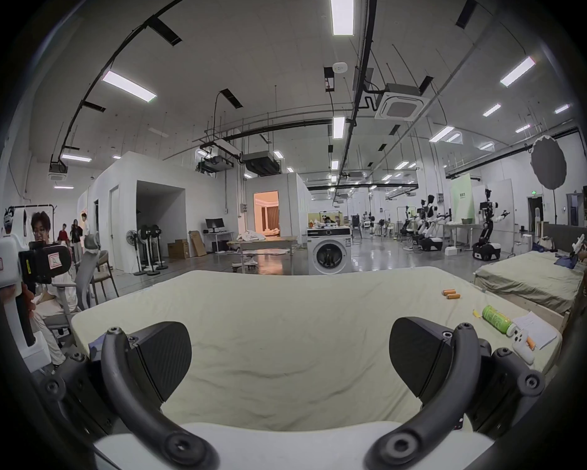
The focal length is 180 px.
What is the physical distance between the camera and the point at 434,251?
3889mm

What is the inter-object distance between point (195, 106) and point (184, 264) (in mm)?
5358

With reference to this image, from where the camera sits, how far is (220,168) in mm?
6472

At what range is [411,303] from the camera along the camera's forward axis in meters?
0.623

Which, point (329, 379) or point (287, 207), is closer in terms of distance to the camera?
point (329, 379)

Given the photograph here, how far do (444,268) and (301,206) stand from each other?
5992 millimetres

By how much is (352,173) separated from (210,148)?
6353 mm

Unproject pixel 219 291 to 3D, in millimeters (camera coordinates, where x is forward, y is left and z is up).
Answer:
(943, 430, -329)

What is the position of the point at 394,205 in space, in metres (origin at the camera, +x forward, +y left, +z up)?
(7.426, -4.743, 1.387)

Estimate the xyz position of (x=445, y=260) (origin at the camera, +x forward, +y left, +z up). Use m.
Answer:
(2.904, -3.310, -0.562)

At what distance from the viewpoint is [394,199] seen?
24.404ft

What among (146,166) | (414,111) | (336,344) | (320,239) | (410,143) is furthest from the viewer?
(410,143)

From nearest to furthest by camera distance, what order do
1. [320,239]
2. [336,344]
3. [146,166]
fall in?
[336,344] < [320,239] < [146,166]

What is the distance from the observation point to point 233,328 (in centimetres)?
57.5

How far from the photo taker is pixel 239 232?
7.018 metres

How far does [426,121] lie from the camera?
16.946ft

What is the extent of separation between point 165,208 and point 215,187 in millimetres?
2219

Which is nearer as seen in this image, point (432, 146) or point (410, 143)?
point (432, 146)

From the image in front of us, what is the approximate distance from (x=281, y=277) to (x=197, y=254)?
5.262 meters

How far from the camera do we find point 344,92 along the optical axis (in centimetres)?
456.2

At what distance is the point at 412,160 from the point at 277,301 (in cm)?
874.3

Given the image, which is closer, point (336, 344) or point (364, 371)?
point (364, 371)

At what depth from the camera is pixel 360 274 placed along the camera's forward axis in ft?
3.664
